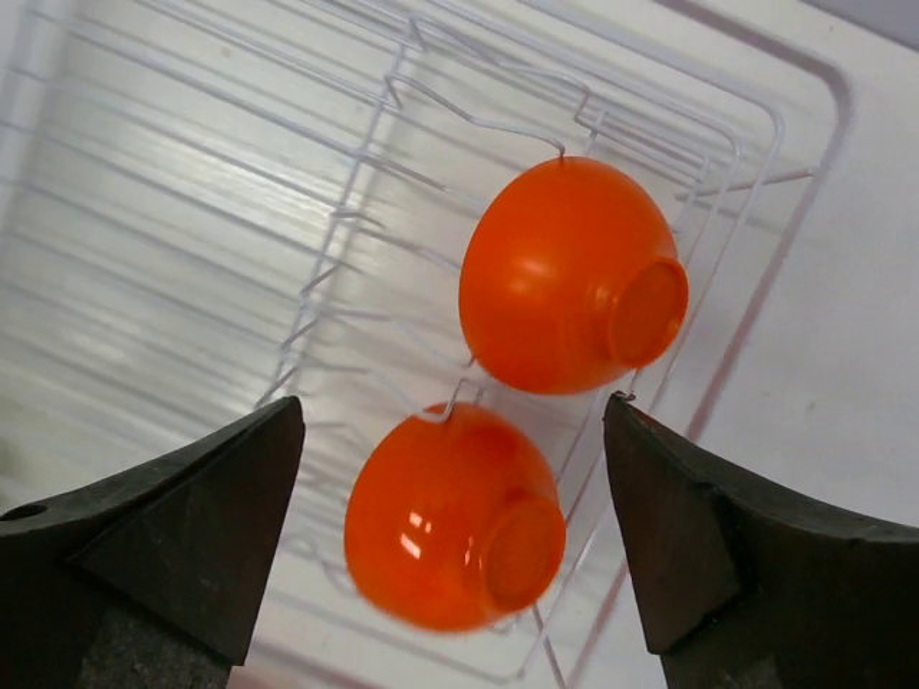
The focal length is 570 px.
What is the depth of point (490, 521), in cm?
23.2
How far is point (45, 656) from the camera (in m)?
0.066
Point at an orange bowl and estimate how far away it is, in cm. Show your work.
Location: (454, 524)
Edge pixels: (345, 551), (554, 490)
Size in pixels = √((554 - 345)² + (551 - 490)²) = 218 px
Real size ≈ 9.6 cm
Distance from the camera = focal length · real size / size in pixels = 570 · 9.6 / 218 = 25.1 cm
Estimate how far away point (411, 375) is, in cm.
33.5
